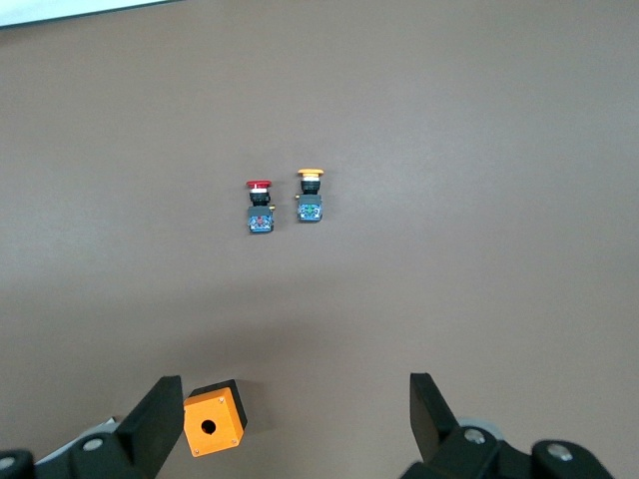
From point (x=545, y=261) to the red-capped button located at (x=260, y=206) it is 45 centimetres.
The distance from the camera to point (x=492, y=42) is 58 centimetres.
Point (x=545, y=261) has a depth from the camera of 60 centimetres.
From where the picture was taken, the red-capped button located at (x=260, y=206) is about 58 centimetres away.
Along the camera's viewing axis, point (x=315, y=52) is 59 centimetres out.
Point (x=206, y=421) is at a depth of 56 centimetres.
